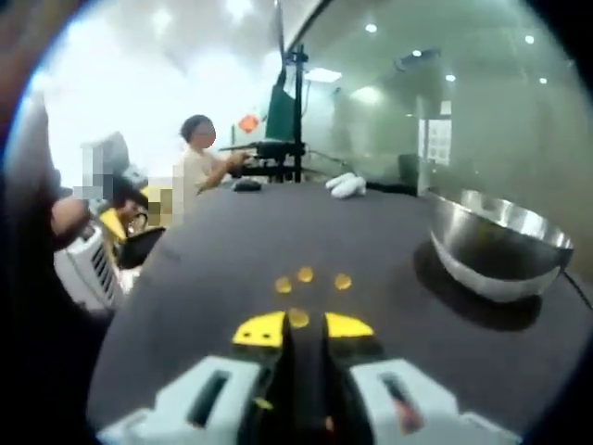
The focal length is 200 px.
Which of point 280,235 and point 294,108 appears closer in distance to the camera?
point 280,235

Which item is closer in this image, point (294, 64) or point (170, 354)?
point (170, 354)

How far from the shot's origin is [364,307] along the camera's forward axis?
14.9 centimetres

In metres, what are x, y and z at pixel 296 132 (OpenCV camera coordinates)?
(-0.046, -0.446, 0.859)

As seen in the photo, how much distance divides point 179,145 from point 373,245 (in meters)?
4.185

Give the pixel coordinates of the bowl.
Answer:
[498,245]

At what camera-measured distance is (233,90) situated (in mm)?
2951

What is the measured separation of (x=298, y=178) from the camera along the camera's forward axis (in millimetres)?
950

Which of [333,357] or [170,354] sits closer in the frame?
[333,357]

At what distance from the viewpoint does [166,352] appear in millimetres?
89

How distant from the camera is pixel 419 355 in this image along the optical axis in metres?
0.095

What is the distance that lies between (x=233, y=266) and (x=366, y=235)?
7.72 inches

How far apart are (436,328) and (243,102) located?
413.5cm

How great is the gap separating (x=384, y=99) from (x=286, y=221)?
2.366 feet

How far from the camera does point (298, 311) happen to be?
0.477 feet

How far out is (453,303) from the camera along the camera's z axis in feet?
0.447

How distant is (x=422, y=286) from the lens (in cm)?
16.7

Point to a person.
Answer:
[197,161]

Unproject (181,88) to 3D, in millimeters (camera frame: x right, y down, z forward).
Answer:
(-2478, -2719, 2552)
